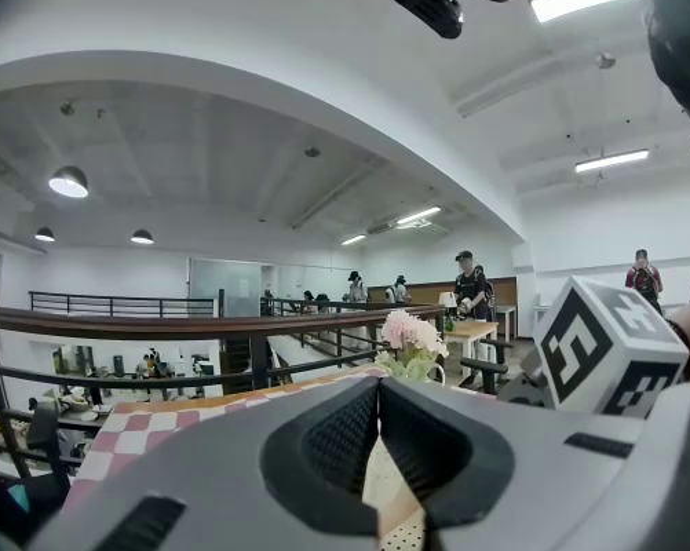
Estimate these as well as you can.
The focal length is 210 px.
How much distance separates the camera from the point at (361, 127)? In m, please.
1.157 m
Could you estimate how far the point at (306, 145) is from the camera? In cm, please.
305.7 cm
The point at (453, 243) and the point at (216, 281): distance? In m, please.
6.777 m
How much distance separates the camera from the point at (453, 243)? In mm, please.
4839 mm
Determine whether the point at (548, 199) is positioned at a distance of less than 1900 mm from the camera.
No
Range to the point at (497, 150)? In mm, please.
2648 mm
